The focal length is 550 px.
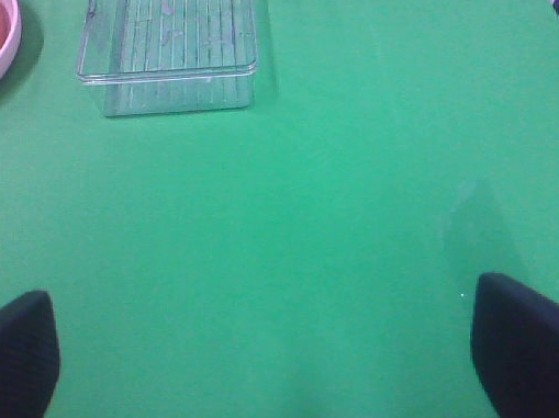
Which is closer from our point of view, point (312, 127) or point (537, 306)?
point (537, 306)

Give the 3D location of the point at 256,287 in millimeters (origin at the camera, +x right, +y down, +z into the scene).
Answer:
(-15, 51, 356)

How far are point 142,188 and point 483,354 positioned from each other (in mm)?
310

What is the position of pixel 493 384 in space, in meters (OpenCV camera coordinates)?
(0.043, 0.036, 0.117)

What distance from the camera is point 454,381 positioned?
0.330 m

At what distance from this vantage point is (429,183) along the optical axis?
15.76 inches

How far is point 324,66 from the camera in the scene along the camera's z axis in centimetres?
45.9

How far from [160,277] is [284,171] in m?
0.117

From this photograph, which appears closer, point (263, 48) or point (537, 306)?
point (537, 306)

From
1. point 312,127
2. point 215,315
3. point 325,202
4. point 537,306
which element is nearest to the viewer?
point 537,306

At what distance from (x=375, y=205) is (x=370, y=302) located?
7.2 centimetres

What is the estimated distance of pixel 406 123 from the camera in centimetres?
42.9

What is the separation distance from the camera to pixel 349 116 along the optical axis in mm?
431

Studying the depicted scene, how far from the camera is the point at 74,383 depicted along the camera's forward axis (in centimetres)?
32.2

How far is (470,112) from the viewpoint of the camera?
436mm

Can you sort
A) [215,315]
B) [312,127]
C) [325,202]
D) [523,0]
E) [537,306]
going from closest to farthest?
[537,306] → [215,315] → [325,202] → [312,127] → [523,0]

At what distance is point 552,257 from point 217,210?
0.224m

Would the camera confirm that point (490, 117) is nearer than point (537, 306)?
No

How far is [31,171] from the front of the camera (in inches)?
15.58

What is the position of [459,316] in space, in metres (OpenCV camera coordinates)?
(0.111, 0.066, 0.350)

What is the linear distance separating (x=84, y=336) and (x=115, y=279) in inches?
1.55

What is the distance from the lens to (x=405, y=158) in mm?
411

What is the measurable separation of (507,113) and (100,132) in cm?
31.7
